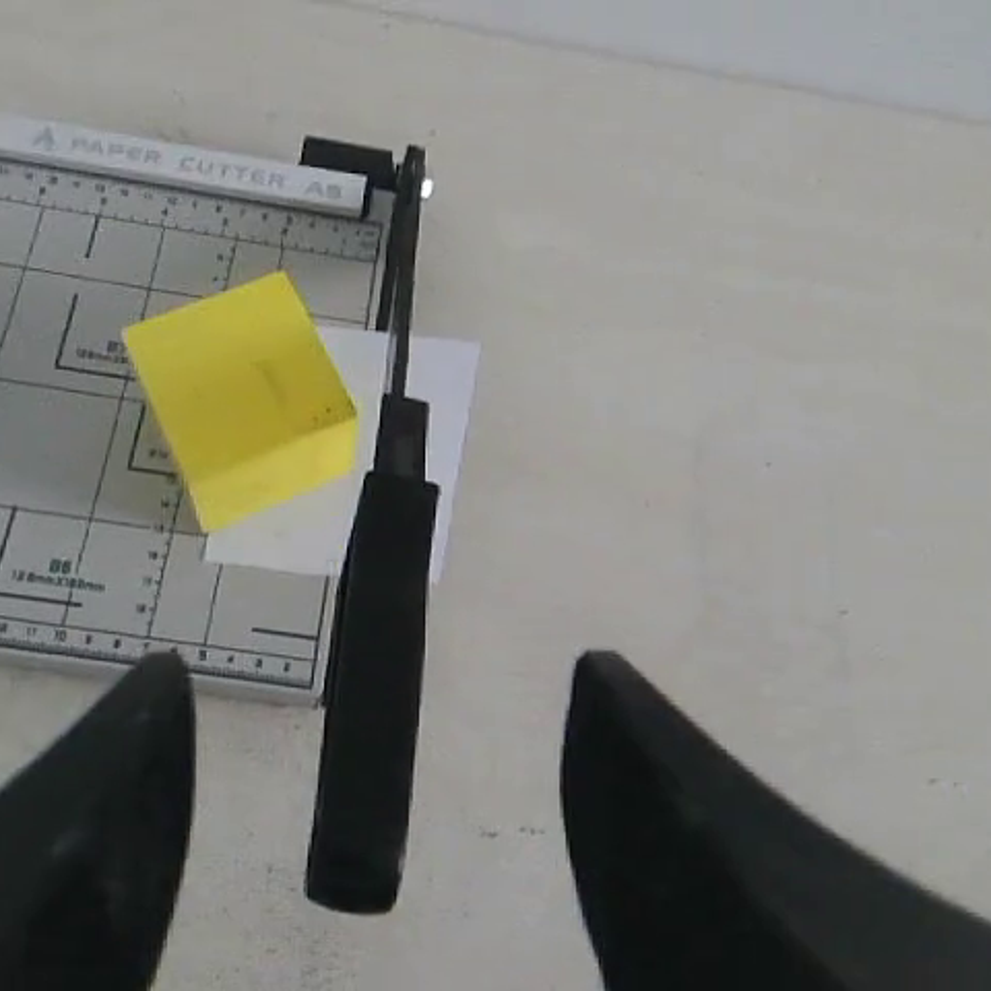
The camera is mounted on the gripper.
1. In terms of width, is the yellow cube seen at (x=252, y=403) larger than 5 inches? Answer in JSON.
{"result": false}
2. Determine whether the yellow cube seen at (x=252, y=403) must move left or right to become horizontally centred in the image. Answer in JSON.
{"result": "right"}
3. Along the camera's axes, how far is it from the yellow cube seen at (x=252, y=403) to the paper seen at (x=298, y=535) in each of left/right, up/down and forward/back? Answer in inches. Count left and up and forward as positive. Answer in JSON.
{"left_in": -0.4, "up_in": -1.9, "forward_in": 1.8}
